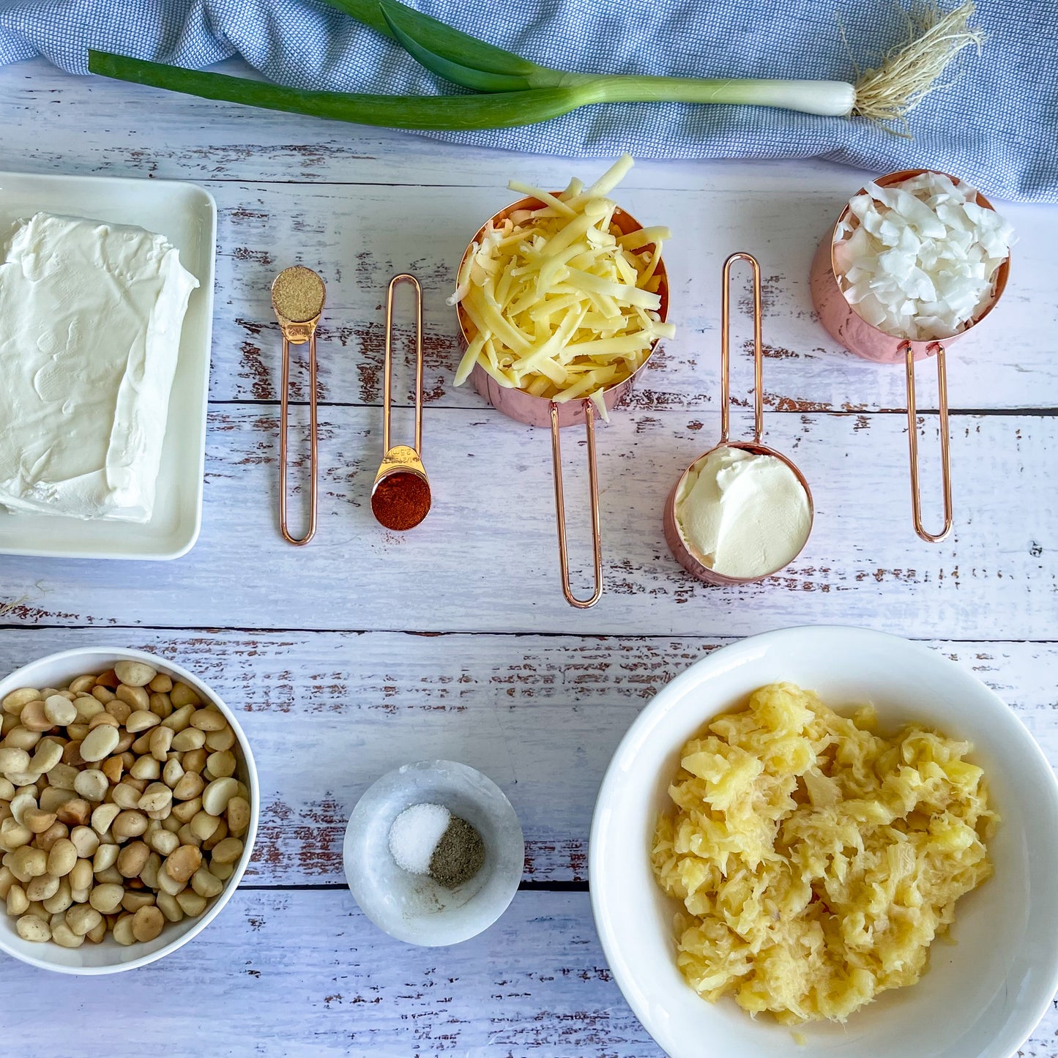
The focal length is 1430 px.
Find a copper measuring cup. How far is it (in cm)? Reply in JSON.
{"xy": [564, 409], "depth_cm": 60.5}
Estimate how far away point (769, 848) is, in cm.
55.9
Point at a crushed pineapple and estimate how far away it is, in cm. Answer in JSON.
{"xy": [817, 855], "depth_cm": 55.5}
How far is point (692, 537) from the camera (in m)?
0.60
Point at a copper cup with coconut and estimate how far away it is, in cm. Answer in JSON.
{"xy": [911, 287], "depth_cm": 60.1}
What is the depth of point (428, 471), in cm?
63.4
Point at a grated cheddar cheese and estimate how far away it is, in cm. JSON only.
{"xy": [563, 294], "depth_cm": 58.0}
